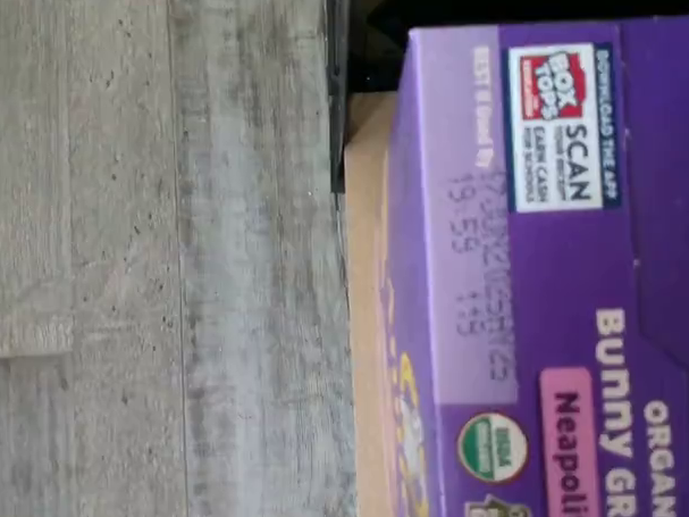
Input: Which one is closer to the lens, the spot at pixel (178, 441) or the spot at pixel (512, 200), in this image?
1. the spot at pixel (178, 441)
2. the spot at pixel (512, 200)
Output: 2. the spot at pixel (512, 200)
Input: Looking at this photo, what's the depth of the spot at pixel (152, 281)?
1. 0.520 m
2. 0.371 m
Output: 2. 0.371 m
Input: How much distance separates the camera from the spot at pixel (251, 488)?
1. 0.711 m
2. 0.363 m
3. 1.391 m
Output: 2. 0.363 m
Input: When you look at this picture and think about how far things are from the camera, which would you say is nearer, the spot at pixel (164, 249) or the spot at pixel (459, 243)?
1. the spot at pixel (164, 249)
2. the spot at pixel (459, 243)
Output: 2. the spot at pixel (459, 243)
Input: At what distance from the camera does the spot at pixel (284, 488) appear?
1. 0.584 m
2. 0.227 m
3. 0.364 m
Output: 3. 0.364 m
